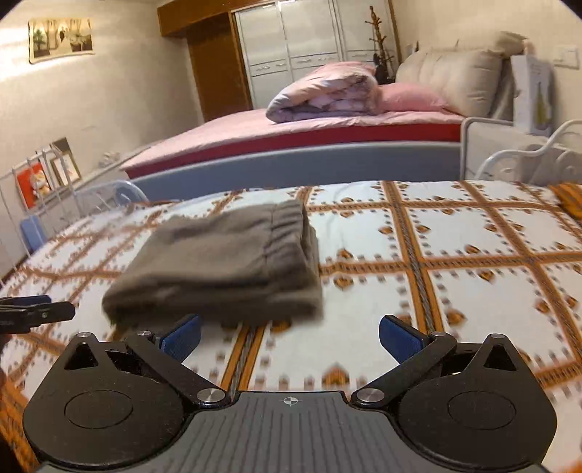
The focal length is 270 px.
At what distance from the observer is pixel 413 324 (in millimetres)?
267

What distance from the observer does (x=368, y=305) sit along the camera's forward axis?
11.98 inches

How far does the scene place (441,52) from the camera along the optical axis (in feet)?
3.851

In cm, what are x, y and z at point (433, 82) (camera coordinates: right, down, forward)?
(85.5, -100.9, 123.5)

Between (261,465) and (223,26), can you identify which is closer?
(261,465)

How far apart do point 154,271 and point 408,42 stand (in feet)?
11.612

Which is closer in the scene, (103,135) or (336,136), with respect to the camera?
(336,136)

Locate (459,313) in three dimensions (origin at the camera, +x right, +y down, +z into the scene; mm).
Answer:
(193, 71, 262)

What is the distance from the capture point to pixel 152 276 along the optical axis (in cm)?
29.0

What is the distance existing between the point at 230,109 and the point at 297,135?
3378 mm

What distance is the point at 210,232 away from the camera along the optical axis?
0.417 m

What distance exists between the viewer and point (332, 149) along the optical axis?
3.525 ft

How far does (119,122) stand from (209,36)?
2.142 m

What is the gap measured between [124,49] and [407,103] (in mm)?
3460

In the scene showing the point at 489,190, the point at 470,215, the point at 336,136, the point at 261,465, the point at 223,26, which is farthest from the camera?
the point at 223,26

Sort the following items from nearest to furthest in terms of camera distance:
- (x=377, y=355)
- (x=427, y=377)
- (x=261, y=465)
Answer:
(x=261, y=465) < (x=427, y=377) < (x=377, y=355)

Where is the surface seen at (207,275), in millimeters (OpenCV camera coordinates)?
(-94, 28, 298)

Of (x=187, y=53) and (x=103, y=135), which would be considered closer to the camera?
(x=103, y=135)

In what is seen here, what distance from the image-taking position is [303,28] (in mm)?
2748

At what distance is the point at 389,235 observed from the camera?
16.31 inches

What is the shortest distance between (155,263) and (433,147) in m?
1.122

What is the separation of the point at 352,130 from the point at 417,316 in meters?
0.996

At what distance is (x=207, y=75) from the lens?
11.732 ft
